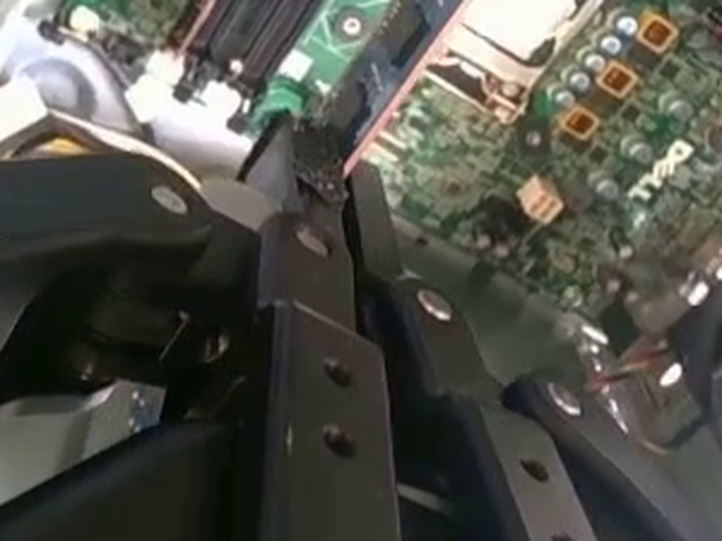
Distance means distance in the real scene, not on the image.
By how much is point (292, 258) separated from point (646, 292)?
26.6 centimetres

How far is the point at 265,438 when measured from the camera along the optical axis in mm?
80

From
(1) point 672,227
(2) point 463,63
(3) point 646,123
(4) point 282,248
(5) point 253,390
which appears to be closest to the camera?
(5) point 253,390

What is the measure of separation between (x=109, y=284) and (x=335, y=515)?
0.041m

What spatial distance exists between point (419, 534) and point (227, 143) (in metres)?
0.260

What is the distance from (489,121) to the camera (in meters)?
0.326

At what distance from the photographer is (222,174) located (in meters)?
0.341

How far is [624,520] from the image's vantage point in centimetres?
10.5

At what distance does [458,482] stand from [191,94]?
0.222 meters

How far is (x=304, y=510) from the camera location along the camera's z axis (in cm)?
7.3

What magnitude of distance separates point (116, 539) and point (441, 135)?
0.269 metres

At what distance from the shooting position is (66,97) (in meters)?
0.321

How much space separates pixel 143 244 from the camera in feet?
0.331

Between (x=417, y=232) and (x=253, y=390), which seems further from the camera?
(x=417, y=232)

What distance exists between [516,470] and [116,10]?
0.805 feet

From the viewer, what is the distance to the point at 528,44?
30.4cm

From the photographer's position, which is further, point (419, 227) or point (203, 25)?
point (419, 227)

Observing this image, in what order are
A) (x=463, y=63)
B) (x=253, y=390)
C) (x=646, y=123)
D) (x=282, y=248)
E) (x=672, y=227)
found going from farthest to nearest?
(x=672, y=227) → (x=646, y=123) → (x=463, y=63) → (x=282, y=248) → (x=253, y=390)

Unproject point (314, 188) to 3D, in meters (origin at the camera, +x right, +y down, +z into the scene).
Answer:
(-0.007, -0.012, 0.140)

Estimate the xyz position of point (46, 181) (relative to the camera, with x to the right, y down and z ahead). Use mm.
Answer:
(-34, -9, 99)

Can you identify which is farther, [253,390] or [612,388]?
[612,388]

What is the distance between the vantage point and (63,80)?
12.51 inches

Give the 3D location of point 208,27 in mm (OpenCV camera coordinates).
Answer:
(-48, -76, 291)
